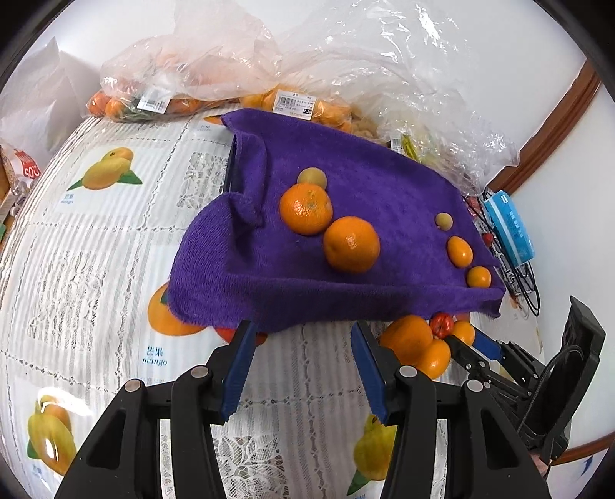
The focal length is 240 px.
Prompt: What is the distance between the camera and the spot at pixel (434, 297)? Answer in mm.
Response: About 172 mm

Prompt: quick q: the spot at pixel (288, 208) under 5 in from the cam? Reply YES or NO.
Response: NO

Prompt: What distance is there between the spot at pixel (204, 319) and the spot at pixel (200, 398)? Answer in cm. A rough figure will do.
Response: About 7 cm

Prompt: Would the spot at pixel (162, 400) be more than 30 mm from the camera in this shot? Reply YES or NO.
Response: YES

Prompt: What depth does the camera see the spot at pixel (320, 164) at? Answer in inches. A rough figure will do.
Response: About 10 in

